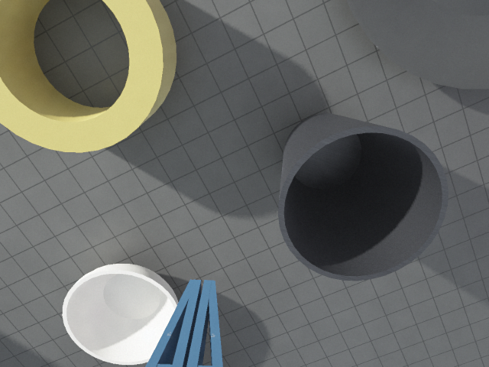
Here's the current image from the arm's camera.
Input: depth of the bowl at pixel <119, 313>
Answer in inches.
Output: roughly 13.0 in
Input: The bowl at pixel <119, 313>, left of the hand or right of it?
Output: left
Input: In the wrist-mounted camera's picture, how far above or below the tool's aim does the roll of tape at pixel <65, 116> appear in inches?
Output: up: 0.3 in
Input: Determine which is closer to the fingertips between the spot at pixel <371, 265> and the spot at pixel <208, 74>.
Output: the spot at pixel <371, 265>
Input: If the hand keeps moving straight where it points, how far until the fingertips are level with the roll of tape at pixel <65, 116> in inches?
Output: roughly 6.0 in
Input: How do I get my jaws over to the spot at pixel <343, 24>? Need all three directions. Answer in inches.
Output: right: 2.8 in / up: 2.3 in / forward: 7.7 in
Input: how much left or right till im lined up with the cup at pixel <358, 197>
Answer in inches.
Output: right: 3.4 in
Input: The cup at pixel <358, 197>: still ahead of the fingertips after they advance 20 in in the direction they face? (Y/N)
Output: N
